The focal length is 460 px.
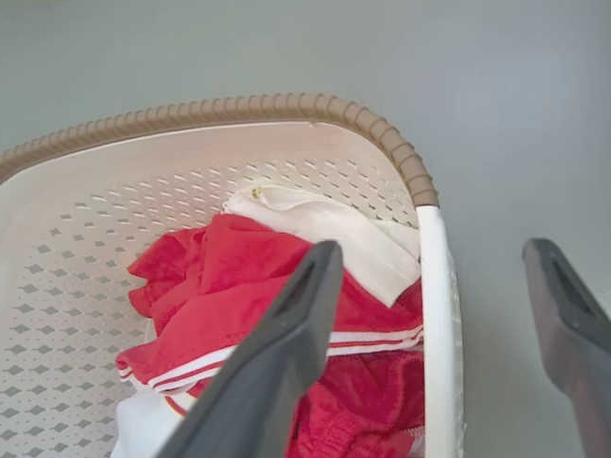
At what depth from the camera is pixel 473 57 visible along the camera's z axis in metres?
0.320

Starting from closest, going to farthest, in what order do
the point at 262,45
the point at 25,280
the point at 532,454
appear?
the point at 532,454
the point at 25,280
the point at 262,45

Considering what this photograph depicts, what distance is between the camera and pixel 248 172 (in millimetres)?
287

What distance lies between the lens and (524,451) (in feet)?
0.812

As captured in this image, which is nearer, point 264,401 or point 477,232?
point 264,401

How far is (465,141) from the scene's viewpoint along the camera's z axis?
307 mm

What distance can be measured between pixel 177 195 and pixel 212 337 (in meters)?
0.100

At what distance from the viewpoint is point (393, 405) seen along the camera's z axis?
248 millimetres

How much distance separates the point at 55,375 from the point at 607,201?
360 mm

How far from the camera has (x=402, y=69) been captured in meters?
0.346

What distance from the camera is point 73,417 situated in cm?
32.4

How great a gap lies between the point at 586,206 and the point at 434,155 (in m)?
0.109

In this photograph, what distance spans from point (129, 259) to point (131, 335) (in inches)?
2.10

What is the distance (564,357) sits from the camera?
0.075 metres

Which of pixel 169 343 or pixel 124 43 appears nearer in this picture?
pixel 169 343

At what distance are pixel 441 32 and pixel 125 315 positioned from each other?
0.310m

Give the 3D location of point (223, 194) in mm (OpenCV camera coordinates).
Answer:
(-50, -22, 309)

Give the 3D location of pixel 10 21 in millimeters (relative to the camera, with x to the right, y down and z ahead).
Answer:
(-338, -243, 604)

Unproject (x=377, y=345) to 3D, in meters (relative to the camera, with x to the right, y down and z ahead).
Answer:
(0.040, 0.066, 0.256)

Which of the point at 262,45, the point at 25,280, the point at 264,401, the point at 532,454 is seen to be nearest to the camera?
the point at 264,401

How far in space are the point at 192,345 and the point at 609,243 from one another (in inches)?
9.87

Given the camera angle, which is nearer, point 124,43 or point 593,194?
point 593,194

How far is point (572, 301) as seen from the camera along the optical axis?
0.081 m
